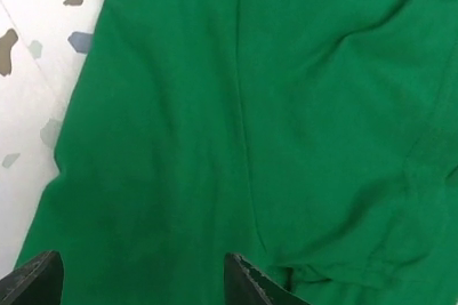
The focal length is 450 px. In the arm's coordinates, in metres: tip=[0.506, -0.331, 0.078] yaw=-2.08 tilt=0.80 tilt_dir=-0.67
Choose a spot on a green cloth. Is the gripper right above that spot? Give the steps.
Green cloth: at (299, 97)
Spot straight below the gripper: (127, 234)
Error right in the image: about 0.082 m
Error up in the image: about 0.063 m
Image right, in the arm's axes = (cos(yaw), sin(yaw)) = (cos(-2.08), sin(-2.08)) = (-0.487, -0.873)
Image up, in the arm's axes = (-sin(yaw), cos(yaw)) = (0.873, -0.487)
Move = error right * image right + error up * image up = 0.082 * (-0.487, -0.873) + 0.063 * (0.873, -0.487) = (0.015, -0.102) m
Target = tip + move = (0.506, -0.331) + (0.015, -0.102) = (0.521, -0.433) m
Length of the move = sqrt(0.015^2 + (-0.102)^2) = 0.103 m
Lined up (within 0.02 m)? 0.103 >= 0.02, so no
